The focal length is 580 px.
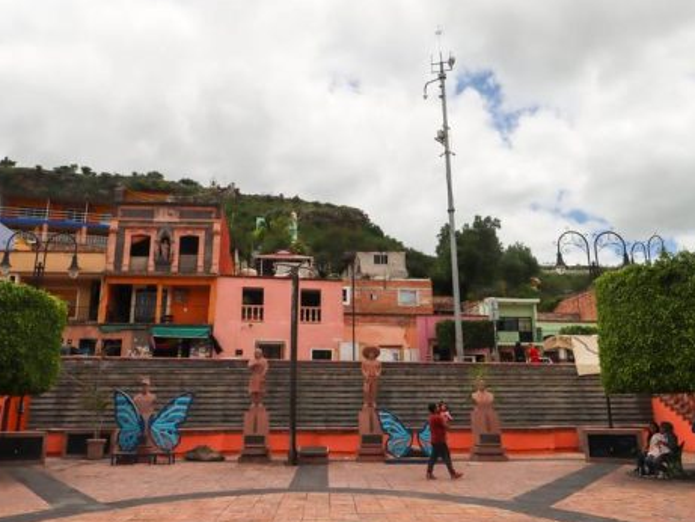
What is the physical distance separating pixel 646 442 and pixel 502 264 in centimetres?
4398

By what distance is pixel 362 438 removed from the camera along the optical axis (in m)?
16.8

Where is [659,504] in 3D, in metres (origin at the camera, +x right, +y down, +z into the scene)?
(5.05, 3.95, 9.61)

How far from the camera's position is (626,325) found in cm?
1373

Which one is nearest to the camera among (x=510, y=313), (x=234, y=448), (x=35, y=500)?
(x=35, y=500)

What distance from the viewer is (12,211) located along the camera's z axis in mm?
55119

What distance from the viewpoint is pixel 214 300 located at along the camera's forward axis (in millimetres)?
33922

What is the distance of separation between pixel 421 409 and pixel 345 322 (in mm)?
15436

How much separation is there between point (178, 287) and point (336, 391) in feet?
52.3

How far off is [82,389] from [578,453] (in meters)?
17.7

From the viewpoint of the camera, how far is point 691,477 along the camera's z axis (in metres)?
13.1

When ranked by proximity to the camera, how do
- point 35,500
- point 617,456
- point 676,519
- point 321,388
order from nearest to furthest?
1. point 676,519
2. point 35,500
3. point 617,456
4. point 321,388

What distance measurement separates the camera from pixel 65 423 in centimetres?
1970

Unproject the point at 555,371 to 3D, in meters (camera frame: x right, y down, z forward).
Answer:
(8.92, 4.75, 25.24)

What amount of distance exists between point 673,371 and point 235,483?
9639 mm

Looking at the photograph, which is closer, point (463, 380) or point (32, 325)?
point (32, 325)

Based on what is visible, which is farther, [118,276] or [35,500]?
[118,276]

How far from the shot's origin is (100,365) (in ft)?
75.9

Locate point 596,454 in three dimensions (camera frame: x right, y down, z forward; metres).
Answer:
(6.78, 5.28, 16.11)

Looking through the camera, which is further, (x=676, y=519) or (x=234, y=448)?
(x=234, y=448)

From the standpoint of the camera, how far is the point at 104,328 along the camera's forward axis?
32783mm

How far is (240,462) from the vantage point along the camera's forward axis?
51.7 ft

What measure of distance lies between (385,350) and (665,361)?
25022 millimetres
